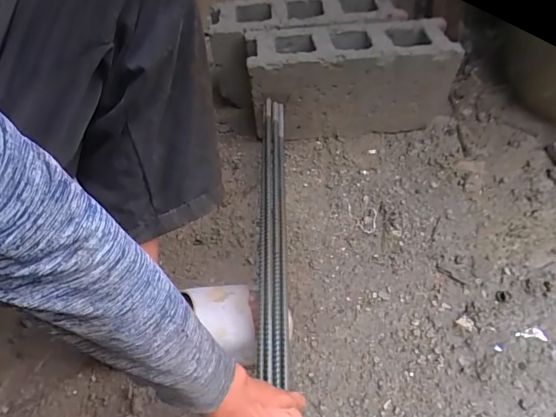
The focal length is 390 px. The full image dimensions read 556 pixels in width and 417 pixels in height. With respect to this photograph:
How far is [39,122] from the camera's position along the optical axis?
32.3cm

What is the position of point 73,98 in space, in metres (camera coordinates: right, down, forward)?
(-0.165, -0.089, 0.319)

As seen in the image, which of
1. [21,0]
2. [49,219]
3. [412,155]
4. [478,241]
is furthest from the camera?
[412,155]

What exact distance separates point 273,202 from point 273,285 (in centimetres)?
17.2

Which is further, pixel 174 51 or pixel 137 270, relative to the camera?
pixel 174 51

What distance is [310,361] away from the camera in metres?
0.58

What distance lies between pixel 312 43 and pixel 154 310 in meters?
0.55

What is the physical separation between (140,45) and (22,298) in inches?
8.29

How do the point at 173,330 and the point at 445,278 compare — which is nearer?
the point at 173,330

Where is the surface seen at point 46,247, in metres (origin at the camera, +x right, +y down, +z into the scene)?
(-0.146, 0.025, 0.249)

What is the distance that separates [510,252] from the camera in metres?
0.65

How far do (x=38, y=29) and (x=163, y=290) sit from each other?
8.61 inches

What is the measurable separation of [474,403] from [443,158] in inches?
17.46

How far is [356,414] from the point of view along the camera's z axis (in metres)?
0.53

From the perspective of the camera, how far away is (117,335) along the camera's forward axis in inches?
12.24

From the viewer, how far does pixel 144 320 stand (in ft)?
1.03

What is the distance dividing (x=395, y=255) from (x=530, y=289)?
20.7 cm

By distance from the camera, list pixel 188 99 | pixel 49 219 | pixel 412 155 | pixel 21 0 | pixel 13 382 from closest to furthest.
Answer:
pixel 49 219, pixel 21 0, pixel 188 99, pixel 13 382, pixel 412 155

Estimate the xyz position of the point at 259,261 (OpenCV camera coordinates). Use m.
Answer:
(-0.031, 0.091, 0.676)

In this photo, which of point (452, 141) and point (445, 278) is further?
point (452, 141)

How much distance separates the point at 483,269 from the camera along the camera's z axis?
0.64 m

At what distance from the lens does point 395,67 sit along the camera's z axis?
2.274 ft

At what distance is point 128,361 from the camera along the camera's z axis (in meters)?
0.34
